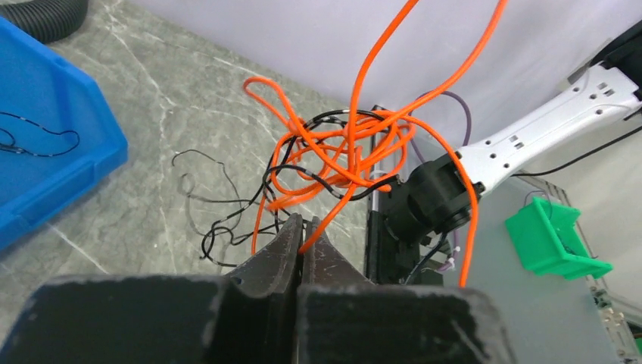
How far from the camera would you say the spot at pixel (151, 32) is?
0.526 meters.

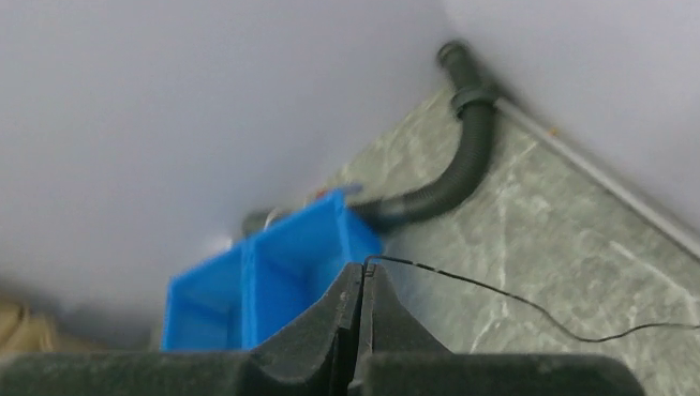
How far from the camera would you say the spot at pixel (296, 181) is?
0.793 meters.

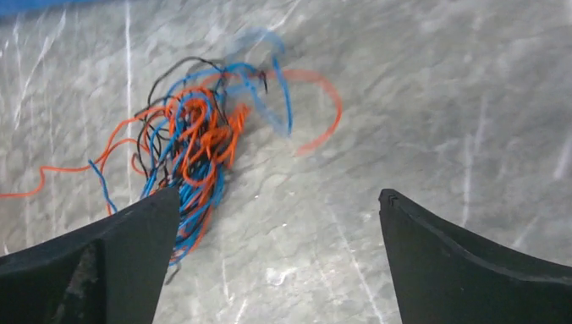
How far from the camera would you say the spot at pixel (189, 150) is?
0.236 meters.

